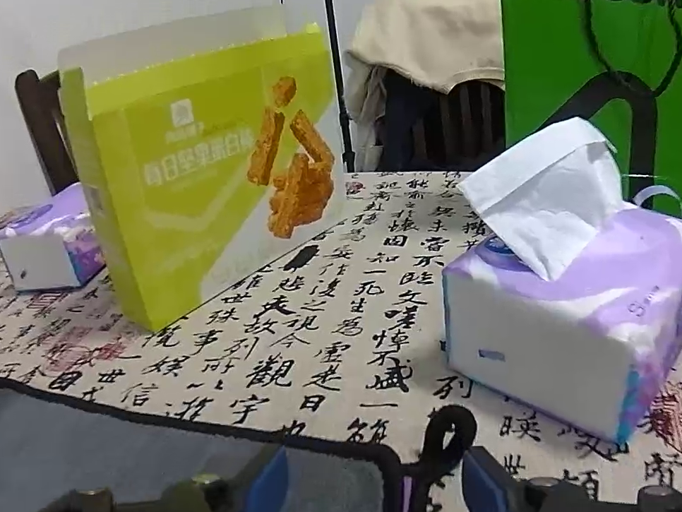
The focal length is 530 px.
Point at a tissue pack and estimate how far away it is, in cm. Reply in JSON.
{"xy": [584, 347], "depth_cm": 20.2}
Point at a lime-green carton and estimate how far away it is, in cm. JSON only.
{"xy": [192, 207], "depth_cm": 33.0}
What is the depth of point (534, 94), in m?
0.35
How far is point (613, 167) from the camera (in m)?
0.25
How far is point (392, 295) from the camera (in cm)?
34.9
